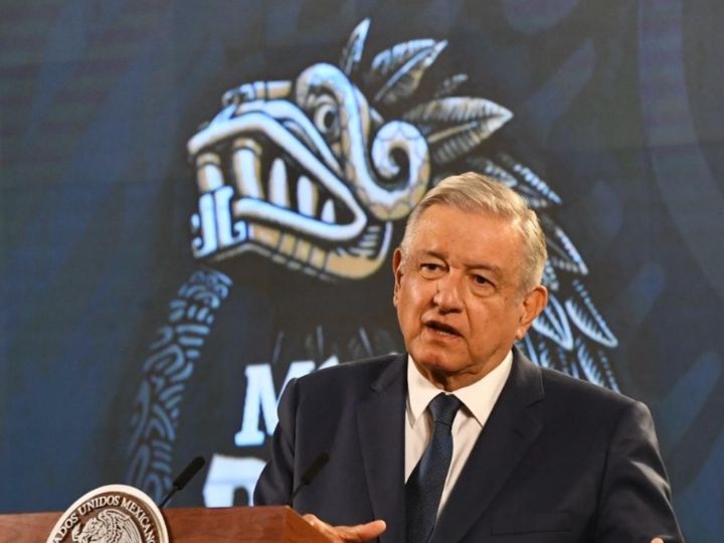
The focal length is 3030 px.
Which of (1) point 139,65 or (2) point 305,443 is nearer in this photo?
(2) point 305,443

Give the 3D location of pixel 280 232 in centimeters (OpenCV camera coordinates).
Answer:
(-24, -12, 900)

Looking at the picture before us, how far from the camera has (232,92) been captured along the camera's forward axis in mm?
9126

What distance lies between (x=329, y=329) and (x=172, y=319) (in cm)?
52

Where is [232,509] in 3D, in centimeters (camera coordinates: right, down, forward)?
(-18, 32, 412)

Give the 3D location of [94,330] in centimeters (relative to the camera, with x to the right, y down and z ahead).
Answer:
(-82, 18, 924)

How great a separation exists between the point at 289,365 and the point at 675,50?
4.80ft

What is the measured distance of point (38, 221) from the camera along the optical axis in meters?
9.42

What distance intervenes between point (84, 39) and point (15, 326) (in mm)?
925

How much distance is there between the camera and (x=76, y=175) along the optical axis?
9.39 meters

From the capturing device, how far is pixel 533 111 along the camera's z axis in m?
8.60

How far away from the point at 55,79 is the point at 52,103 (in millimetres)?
78

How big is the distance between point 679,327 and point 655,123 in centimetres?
58

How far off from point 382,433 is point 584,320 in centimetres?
293

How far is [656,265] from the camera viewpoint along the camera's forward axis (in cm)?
829

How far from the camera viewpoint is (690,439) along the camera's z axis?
819cm

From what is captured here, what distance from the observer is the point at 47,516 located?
4.34 m

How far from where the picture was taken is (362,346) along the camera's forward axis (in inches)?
345

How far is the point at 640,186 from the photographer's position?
8.37 meters

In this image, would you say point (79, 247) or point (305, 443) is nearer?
point (305, 443)
